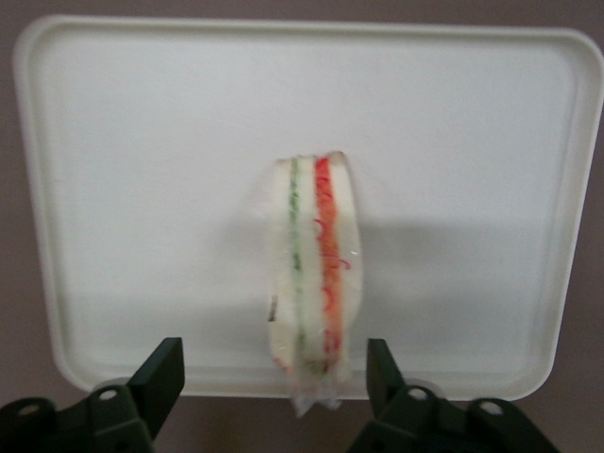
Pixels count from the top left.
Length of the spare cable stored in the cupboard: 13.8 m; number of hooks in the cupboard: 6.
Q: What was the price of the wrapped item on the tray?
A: The photo cannot tell.
Q: How far does the camera sit from the tray at (142,142)?
A: 25.1 centimetres.
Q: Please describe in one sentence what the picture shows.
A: A wrapped item resembling a sandwich, with green and red-orange layers, rests on a white tray upon a brownish surface, with two black gripper fingers visible at the bottom edge.
Q: Estimate the real-world distance between point (72,34) and the sandwich at (312,274).
A: 21.9 centimetres.
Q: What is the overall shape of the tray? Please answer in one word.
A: Rectangular
Q: Next: the sandwich at (312,274) or point (547,355), which is closer to the camera?
A: The sandwich at (312,274).
Q: How far back from the lens is point (257,192)?
A: 25.9 centimetres.
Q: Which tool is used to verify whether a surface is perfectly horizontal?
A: A spirit level.
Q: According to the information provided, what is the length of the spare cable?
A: 13.8 m
